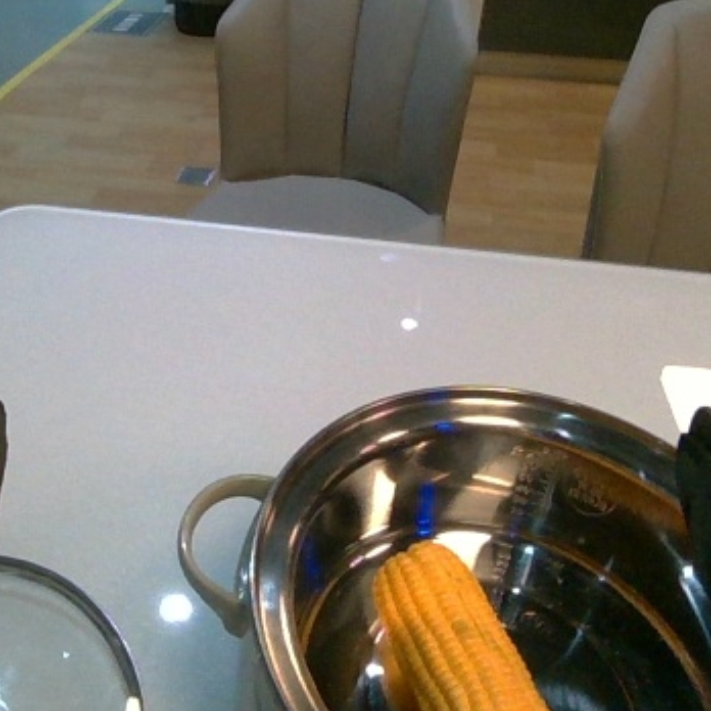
**Question:** left/right + up/down from the tool axis to the corn @ (448, 669)
**Answer:** Right 0.065 m; down 0.237 m

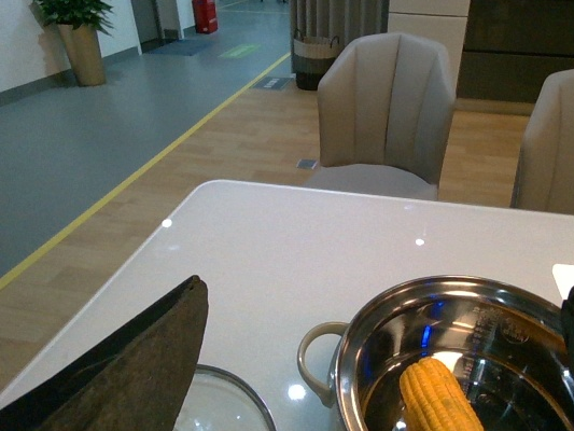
**Question:** left/right + up/down from the tool axis to the pot @ (475, 371)
**Answer:** Right 0.120 m; down 0.280 m

